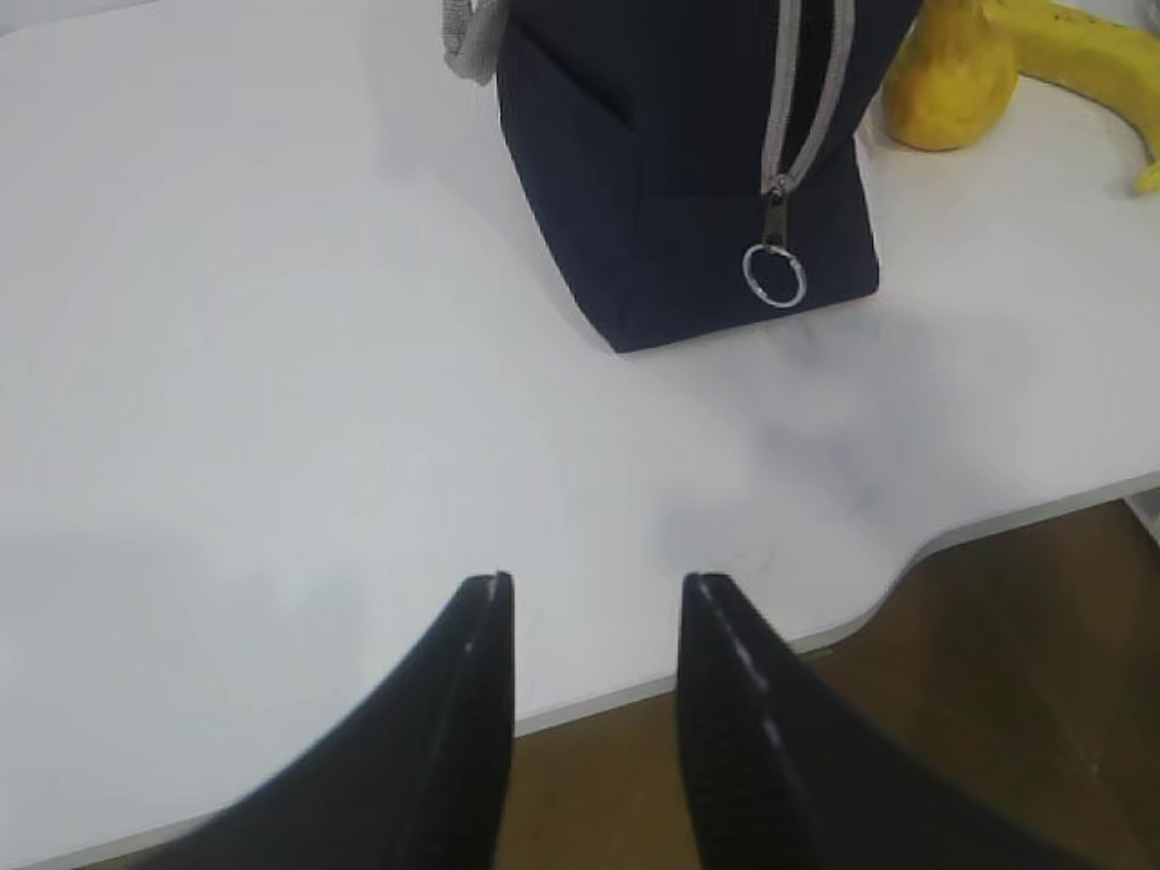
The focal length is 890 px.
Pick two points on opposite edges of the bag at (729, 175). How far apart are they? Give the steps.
Physical size ≈ 16.3 cm
Edges: (519, 175), (858, 175)
Apparent size = 858 − 519 = 339 px
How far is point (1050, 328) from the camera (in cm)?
44.8
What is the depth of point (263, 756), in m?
0.333
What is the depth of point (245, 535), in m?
0.391
